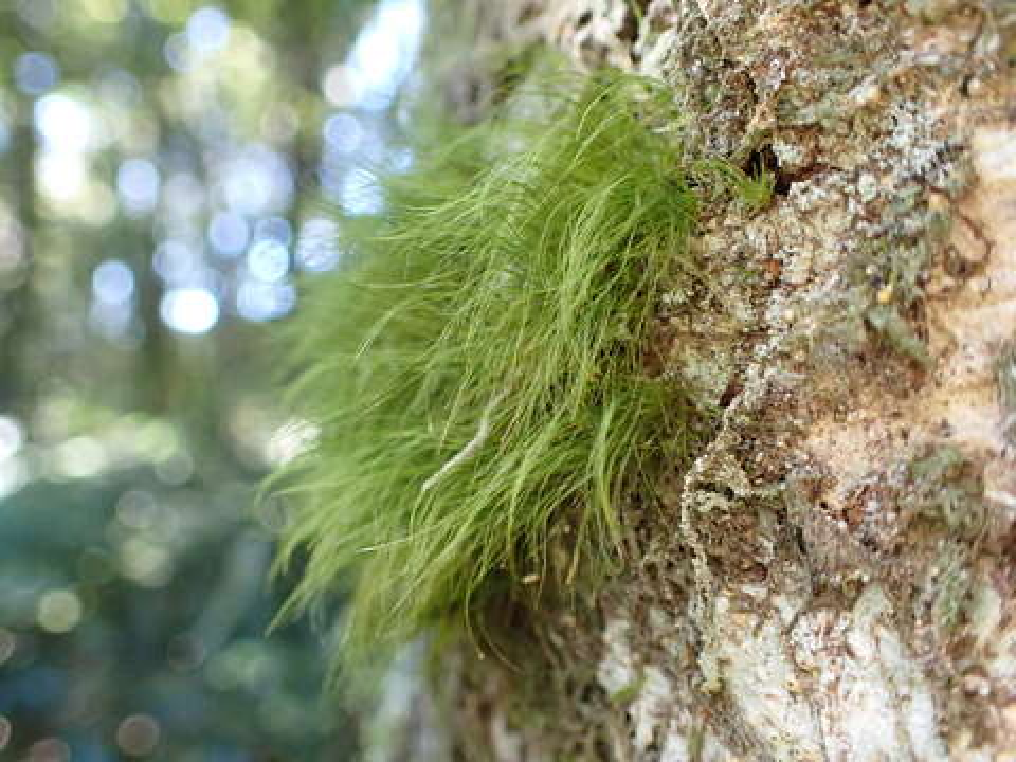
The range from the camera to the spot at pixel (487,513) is 11.5 centimeters.
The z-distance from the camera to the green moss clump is 11.2 centimeters.
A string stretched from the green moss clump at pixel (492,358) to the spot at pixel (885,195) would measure 4.3 centimeters.
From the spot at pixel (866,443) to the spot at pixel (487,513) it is 4.1 centimeters.
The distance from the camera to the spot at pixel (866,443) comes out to 9.8 centimeters.
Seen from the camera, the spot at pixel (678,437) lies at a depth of 10.9 centimeters.
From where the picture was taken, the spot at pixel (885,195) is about 9.6 centimeters away.
